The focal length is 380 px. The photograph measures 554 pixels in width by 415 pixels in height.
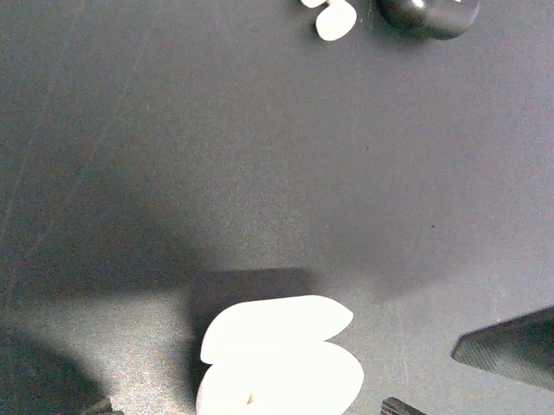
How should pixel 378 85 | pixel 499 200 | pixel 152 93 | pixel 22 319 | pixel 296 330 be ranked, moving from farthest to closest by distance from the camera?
pixel 499 200 > pixel 378 85 > pixel 296 330 > pixel 152 93 > pixel 22 319

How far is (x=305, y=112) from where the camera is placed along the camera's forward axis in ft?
0.53

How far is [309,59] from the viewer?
0.16 m

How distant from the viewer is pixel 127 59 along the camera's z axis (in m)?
0.12

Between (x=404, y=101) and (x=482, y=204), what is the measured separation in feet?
0.33

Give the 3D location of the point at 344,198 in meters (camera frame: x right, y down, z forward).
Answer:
(0.030, -0.004, 0.176)

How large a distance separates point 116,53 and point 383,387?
19.2cm

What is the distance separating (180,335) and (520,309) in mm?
273

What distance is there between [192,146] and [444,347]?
193 millimetres

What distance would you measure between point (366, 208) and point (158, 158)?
105mm

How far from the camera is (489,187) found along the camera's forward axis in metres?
0.26

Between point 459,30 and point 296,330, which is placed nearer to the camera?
point 296,330

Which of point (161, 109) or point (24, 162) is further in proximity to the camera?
point (161, 109)

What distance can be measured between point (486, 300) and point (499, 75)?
0.15m

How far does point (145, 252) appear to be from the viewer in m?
0.12

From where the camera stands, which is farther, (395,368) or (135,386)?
(395,368)

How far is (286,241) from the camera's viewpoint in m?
0.15

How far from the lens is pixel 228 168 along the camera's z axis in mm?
138

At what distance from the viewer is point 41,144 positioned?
0.330 ft

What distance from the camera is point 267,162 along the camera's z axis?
14.9cm

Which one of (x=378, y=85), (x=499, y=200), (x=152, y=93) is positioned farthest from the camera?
(x=499, y=200)

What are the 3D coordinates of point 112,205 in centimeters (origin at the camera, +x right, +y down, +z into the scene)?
(-5.1, -0.1, 11.3)

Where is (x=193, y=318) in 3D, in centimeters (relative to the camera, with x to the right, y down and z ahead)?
(-3.0, 3.9, 13.0)
